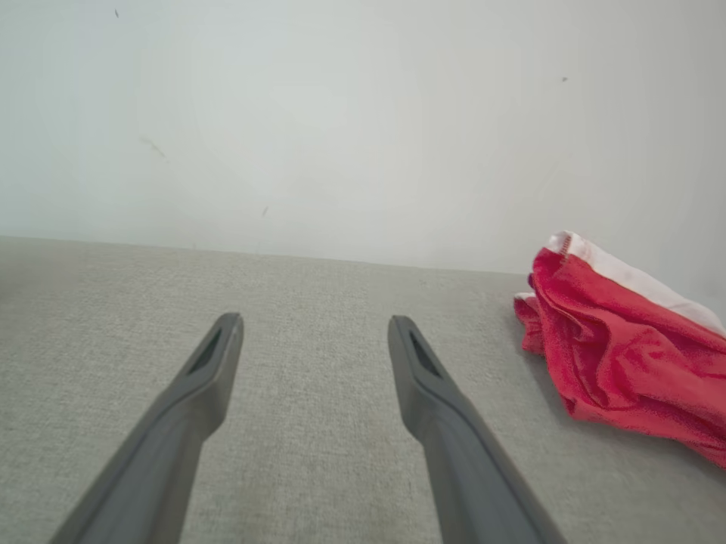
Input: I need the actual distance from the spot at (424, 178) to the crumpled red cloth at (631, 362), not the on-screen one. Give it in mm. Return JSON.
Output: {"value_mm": 372}
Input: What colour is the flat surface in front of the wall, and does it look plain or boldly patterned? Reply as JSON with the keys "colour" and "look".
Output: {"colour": "grey", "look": "plain"}
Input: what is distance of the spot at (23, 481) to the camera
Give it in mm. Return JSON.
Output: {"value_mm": 154}
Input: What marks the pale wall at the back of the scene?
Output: A few small dark specks and faint scuffs
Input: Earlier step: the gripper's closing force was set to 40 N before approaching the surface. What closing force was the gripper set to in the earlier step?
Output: 40 N
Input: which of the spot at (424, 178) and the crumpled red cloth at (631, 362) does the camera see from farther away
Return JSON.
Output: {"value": "spot at (424, 178)"}
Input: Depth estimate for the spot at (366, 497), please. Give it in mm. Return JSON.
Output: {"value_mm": 174}
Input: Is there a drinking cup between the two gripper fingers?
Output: No, there is no cup between the gripper fingers.
